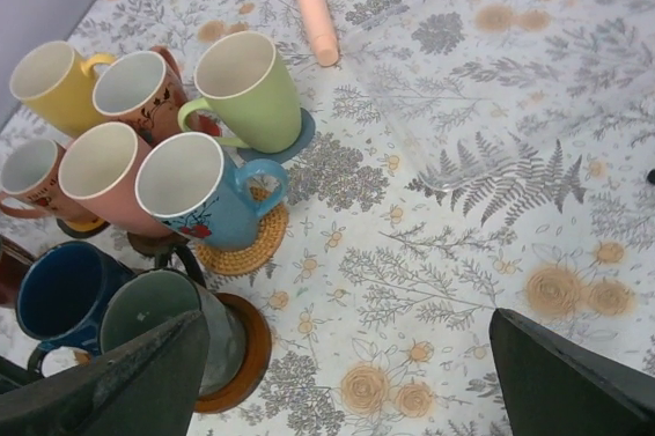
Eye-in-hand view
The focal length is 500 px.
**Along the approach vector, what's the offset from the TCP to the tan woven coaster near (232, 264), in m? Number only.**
0.229

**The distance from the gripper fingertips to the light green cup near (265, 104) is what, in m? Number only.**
0.357

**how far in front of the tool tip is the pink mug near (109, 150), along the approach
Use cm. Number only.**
30.7

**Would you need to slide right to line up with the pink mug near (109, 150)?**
nope

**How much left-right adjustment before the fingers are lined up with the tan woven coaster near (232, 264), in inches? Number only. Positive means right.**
-4.5

